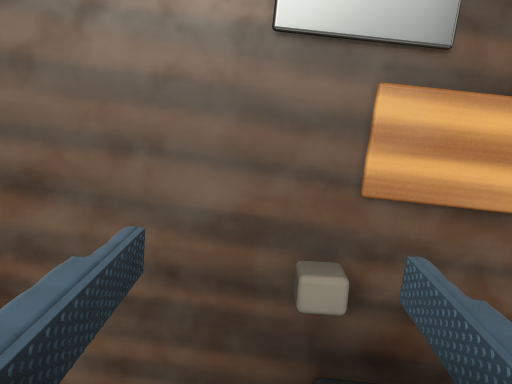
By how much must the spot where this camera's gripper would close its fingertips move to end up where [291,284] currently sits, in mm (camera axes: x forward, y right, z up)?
(106, 18, -34)

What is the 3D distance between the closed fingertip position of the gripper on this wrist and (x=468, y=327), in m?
0.09

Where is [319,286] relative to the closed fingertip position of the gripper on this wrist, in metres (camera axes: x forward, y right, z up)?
(0.068, 0.034, -0.027)

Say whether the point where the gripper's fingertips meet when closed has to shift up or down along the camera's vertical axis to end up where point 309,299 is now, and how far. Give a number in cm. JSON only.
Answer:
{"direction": "down", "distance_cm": 3.6}

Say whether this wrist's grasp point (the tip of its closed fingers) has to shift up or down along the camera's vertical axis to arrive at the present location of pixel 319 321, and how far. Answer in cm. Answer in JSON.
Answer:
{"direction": "down", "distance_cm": 6.4}

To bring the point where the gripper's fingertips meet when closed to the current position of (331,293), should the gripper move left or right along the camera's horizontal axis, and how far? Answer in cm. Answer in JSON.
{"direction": "right", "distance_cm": 4.2}

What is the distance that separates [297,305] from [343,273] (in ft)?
0.13

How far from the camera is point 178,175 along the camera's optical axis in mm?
296

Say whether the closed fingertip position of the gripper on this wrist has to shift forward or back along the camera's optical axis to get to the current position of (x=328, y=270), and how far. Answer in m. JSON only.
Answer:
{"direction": "forward", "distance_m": 0.081}

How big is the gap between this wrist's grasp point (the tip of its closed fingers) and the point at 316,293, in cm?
8.3

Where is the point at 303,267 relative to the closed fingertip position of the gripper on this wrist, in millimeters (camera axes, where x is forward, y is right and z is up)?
(84, 25, -17)

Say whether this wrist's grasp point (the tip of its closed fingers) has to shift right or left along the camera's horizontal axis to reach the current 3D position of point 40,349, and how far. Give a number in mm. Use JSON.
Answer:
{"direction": "left", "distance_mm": 66}

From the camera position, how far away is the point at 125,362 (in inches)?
12.92

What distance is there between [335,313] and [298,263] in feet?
0.14

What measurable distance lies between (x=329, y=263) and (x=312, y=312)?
0.130 feet

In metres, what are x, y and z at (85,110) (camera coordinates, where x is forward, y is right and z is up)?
(0.289, -0.120, 0.057)

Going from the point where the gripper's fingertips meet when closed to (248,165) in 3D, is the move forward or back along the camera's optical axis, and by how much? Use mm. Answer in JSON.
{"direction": "forward", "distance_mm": 89}

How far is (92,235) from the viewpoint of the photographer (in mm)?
307

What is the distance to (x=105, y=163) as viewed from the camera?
0.972 feet

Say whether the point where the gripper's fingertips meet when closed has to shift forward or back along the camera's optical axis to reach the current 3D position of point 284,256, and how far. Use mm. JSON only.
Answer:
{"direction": "forward", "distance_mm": 102}
